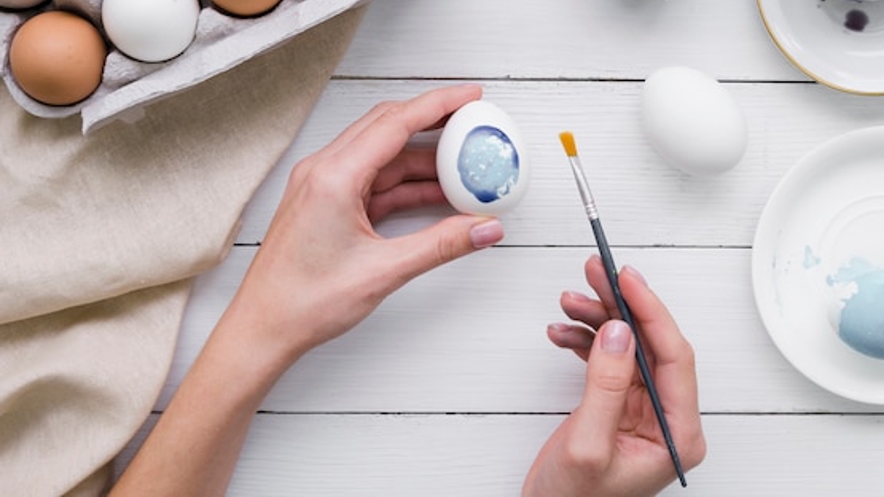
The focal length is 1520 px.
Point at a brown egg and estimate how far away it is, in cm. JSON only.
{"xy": [58, 58], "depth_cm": 70.3}
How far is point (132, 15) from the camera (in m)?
0.70
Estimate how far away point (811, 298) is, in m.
0.78
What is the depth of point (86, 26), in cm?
71.8
